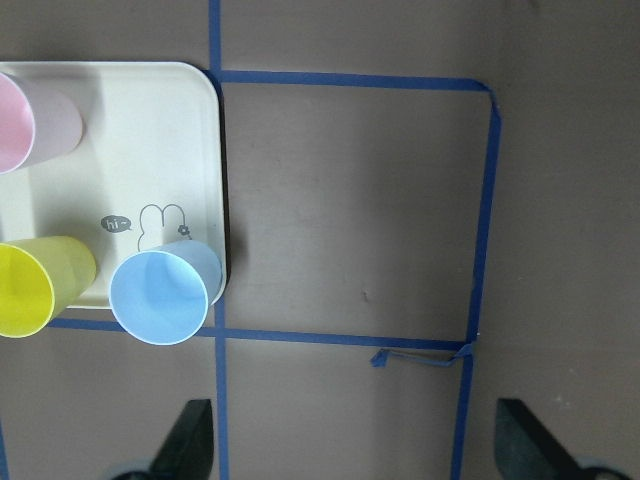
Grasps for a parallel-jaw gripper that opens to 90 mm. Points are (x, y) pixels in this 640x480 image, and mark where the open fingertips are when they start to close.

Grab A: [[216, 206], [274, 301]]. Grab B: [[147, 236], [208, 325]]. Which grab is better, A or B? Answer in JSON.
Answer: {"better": "B", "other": "misses"}

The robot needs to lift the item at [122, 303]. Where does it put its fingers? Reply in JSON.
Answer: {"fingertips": [[138, 240], [216, 319]]}

